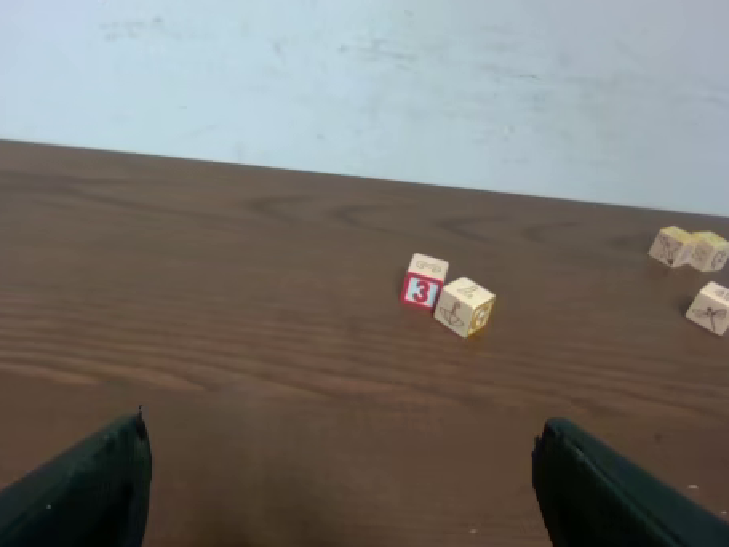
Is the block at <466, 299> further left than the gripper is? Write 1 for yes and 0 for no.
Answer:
0
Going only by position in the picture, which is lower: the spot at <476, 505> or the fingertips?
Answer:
the spot at <476, 505>
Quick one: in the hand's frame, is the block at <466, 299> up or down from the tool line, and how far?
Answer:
down by 11.9 centimetres
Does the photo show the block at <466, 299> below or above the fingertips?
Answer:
above
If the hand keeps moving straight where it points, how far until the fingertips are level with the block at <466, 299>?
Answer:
25.5 centimetres
